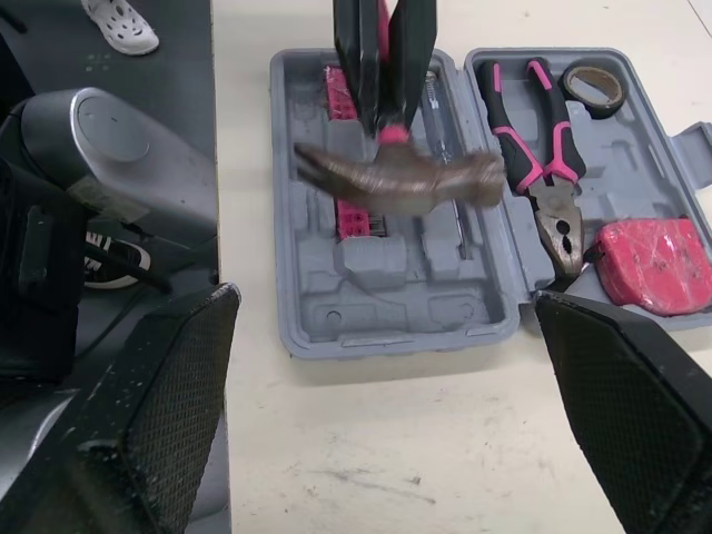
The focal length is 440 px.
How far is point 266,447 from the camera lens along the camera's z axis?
20.4cm

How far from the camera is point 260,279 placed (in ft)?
0.773

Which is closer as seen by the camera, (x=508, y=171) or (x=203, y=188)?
(x=508, y=171)

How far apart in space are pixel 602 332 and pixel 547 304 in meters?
0.022

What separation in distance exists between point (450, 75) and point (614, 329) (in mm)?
246

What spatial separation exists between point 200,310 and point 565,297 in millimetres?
74

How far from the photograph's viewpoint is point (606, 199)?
25.5 cm

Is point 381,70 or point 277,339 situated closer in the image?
point 381,70

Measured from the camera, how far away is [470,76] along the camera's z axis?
28.1 cm

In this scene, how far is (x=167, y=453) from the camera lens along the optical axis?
2.53 inches

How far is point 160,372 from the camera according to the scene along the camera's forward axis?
63mm

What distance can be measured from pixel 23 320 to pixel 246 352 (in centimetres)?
15.3

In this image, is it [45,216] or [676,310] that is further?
[45,216]

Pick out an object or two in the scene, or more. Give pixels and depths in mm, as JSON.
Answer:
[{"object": "pliers", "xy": [555, 214], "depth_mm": 246}, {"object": "open case", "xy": [279, 211], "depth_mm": 236}]

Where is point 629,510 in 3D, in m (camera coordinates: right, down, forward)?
(0.044, 0.038, 0.069)

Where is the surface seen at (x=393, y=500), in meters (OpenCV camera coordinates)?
(0.017, 0.106, 0.201)

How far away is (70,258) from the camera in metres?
0.296

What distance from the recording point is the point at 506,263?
230 mm
